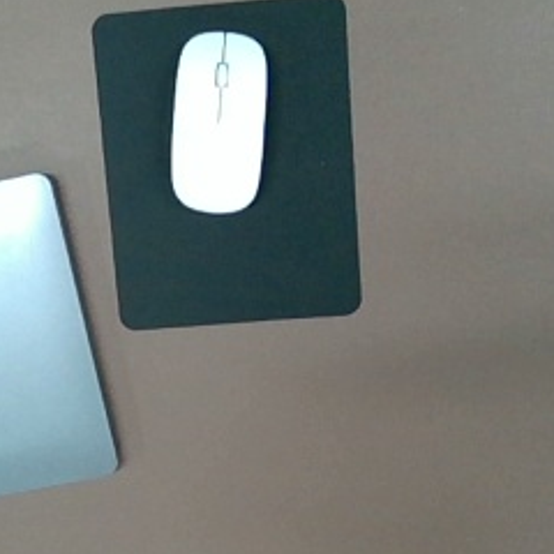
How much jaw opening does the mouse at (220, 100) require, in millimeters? 57 millimeters.
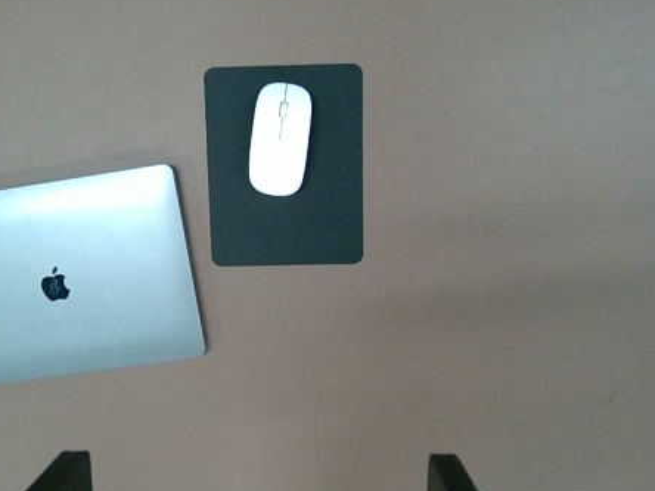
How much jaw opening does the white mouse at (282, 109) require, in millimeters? 57 millimeters.
